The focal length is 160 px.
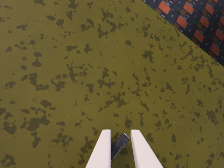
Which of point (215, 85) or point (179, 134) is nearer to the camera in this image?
point (179, 134)

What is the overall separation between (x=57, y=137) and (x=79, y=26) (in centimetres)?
11.3

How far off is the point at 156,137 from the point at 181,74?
0.086 metres

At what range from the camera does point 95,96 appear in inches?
6.09

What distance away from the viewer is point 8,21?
145mm

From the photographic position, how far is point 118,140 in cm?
14.0

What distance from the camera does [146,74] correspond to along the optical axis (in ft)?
0.595

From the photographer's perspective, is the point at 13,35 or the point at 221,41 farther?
the point at 221,41

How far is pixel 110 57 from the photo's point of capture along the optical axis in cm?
17.1

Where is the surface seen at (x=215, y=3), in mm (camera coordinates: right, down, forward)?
(1037, -812, 1579)

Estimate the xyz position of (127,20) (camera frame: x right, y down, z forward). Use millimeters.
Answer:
(19, -78, 193)

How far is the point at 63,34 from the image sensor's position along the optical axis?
16.0cm

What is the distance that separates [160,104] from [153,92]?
0.015 meters

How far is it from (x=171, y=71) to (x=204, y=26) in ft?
5.031

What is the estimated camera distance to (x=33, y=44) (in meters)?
0.147

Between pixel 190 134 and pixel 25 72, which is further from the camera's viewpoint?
pixel 190 134

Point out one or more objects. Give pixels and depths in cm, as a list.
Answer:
- bolt (119, 145): 13.8 cm

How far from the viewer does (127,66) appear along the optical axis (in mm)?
175
